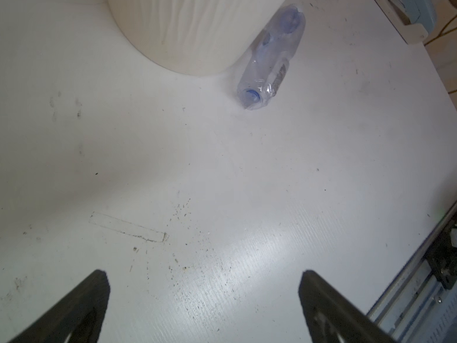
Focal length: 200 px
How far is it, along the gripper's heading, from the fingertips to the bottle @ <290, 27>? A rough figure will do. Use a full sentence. To be level with the bottle @ <290, 27>, the gripper must still advance 31 centimetres.
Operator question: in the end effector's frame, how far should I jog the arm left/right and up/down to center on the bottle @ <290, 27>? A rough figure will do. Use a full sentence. The sideways and vertical offset from the gripper's axis to the bottle @ <290, 27> is 14 centimetres to the right and 13 centimetres up.
